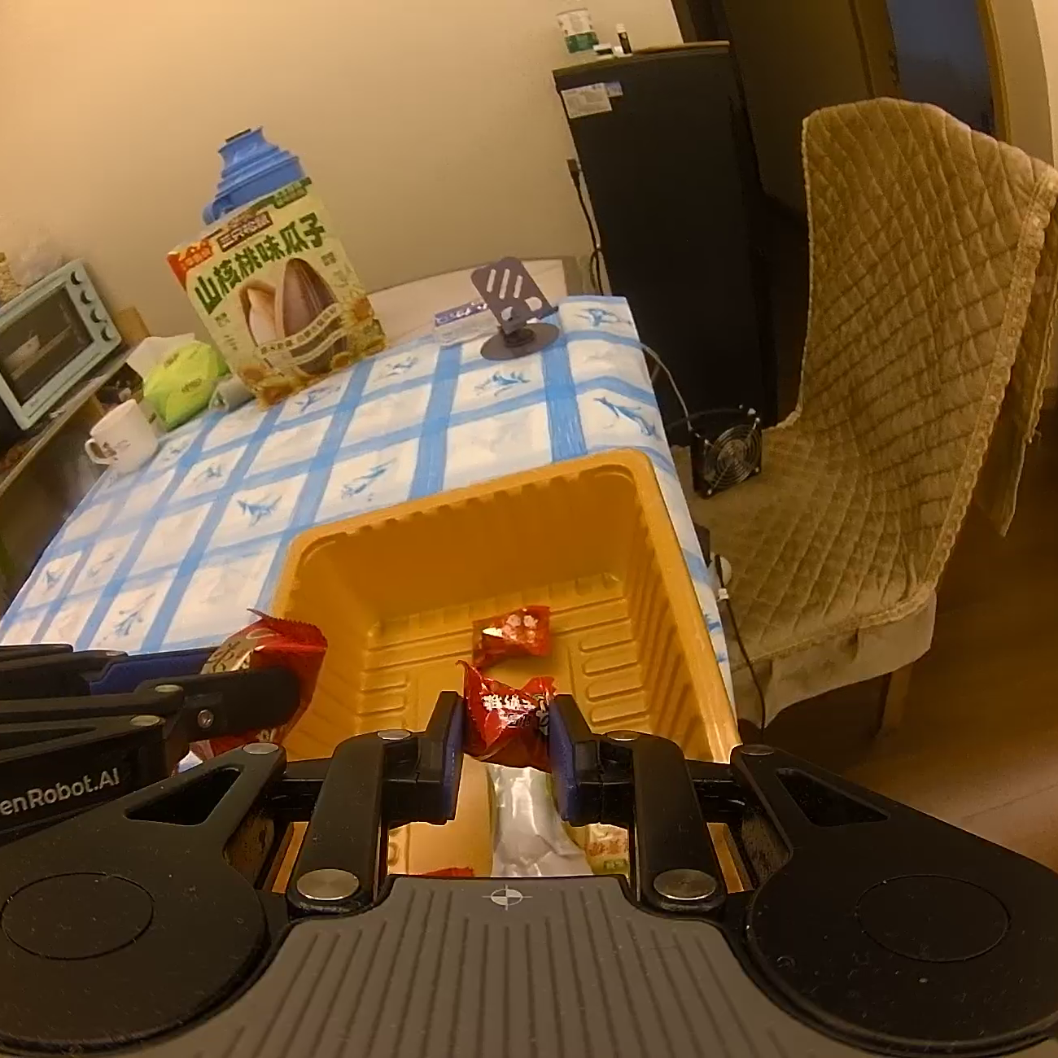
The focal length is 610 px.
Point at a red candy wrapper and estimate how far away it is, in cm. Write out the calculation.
Pixel: (518, 633)
Edge pixels: (473, 644), (549, 628)
Apparent size = √((549 − 473)² + (644 − 628)²) = 78 px
Actual size ≈ 4.2 cm
Distance = focal length × actual size / apparent size = 610 × 4.2 / 78 = 32.8 cm
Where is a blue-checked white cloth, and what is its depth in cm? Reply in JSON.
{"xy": [165, 556], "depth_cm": 54.4}
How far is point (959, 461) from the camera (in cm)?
51.8
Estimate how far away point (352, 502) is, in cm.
49.9
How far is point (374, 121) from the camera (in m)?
1.041
